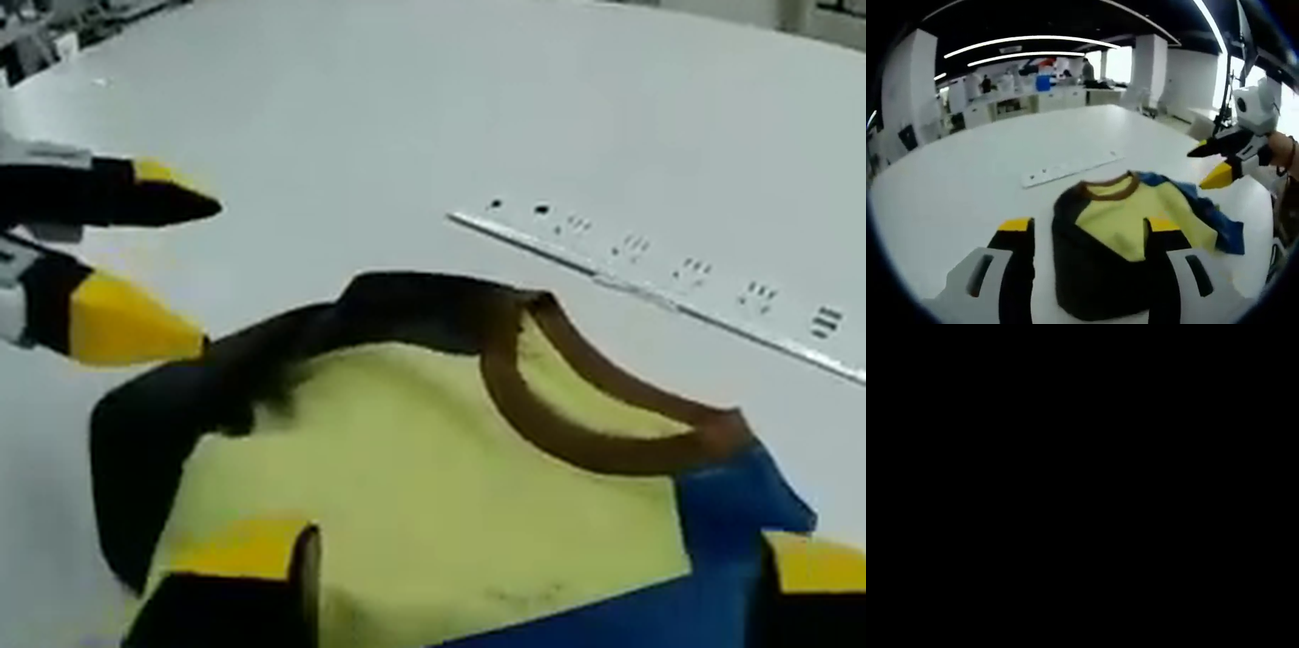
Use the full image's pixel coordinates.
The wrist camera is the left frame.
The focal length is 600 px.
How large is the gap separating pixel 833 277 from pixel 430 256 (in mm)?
260

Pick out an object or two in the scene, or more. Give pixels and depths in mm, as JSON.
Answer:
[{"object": "power strip", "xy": [676, 282], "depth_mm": 330}, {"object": "shirt", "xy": [416, 502], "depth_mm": 251}]

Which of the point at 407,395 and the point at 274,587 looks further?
the point at 407,395

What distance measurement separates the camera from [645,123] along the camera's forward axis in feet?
1.613

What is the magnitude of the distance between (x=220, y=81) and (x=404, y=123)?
0.414 m

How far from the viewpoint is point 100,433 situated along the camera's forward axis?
252 mm

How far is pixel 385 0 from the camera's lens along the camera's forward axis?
41.03 inches

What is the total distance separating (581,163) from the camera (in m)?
0.452

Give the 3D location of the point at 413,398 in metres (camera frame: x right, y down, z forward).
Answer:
(-0.010, 0.037, 0.293)

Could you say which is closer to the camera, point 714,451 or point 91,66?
point 714,451

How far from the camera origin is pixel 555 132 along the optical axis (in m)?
0.501

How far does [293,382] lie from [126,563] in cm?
12.6

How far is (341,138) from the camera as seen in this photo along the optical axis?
55.9cm

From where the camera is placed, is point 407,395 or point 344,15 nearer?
point 407,395

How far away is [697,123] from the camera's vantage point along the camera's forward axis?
0.481m

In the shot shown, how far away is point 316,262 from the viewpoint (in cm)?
40.4

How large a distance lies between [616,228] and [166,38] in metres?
1.272

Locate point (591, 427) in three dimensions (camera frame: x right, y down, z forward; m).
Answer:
(0.070, 0.048, 0.260)
